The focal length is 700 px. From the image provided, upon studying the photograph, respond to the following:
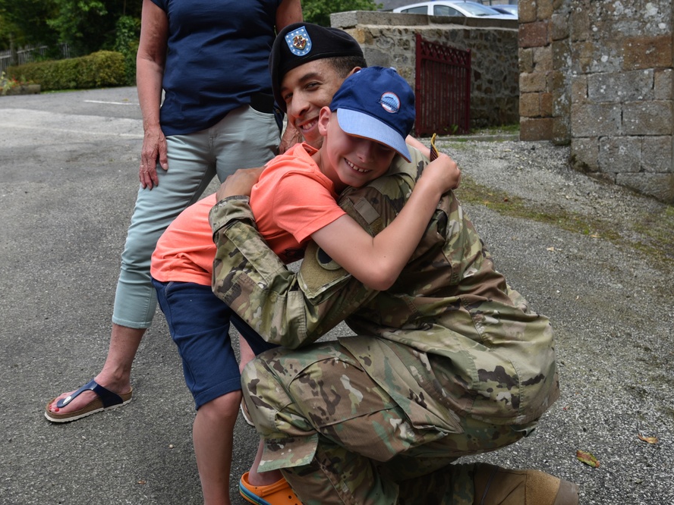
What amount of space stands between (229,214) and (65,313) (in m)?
2.54

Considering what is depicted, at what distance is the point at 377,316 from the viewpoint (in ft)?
6.92

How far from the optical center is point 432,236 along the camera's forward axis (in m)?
1.97

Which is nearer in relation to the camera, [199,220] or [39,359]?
[199,220]

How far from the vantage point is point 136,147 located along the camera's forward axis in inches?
335

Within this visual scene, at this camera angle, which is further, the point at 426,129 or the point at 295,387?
the point at 426,129

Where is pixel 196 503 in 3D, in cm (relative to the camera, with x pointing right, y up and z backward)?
(-49, -88, -245)

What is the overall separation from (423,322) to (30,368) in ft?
7.61

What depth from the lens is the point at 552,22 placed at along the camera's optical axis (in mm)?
8710

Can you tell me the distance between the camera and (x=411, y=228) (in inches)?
74.3

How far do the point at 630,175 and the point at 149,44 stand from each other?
19.3 feet

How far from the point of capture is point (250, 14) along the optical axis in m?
2.88

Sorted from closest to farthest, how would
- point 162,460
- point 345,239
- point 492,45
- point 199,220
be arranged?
point 345,239 < point 199,220 < point 162,460 < point 492,45

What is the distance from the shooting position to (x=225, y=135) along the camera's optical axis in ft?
9.65

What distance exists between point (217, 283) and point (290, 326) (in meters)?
0.26

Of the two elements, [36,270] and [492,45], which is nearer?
[36,270]

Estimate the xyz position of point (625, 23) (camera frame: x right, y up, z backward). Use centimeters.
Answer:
(290, 230, -713)

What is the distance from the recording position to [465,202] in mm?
6454

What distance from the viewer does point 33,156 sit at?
26.4ft

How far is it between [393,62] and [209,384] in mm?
9422

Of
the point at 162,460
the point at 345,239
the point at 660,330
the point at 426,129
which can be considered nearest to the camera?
the point at 345,239

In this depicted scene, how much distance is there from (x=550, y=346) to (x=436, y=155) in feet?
2.16

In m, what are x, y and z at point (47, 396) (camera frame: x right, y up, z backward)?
(-1.33, -0.66, -3.20)
